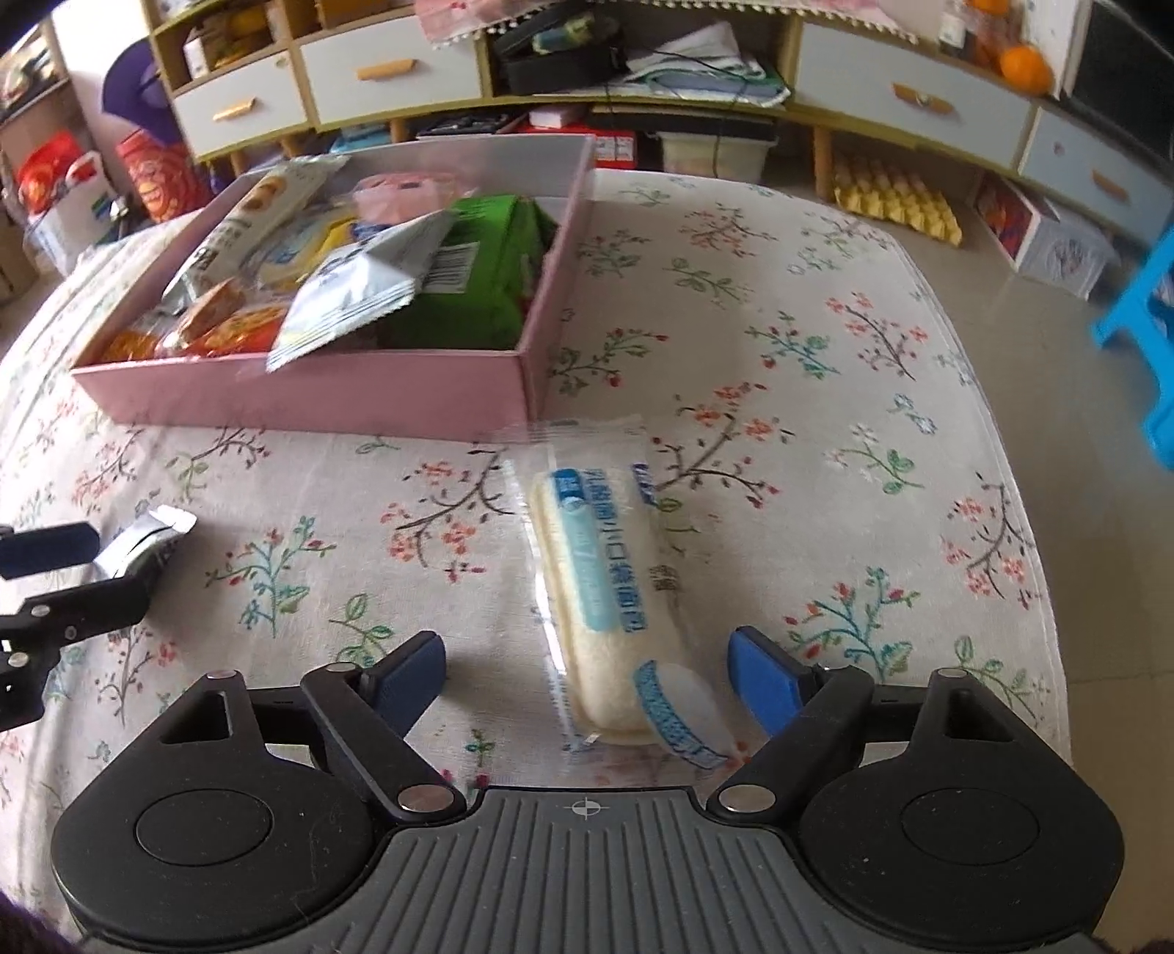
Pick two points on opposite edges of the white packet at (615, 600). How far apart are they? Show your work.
Actual size ~ 3.9 cm
Edge pixels: (543, 621), (679, 582)
Size in the image = sqrt((679 - 543)**2 + (621 - 582)**2) = 141 px
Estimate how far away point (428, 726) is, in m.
0.145
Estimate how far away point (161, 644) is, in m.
0.156
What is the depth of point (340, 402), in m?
0.186
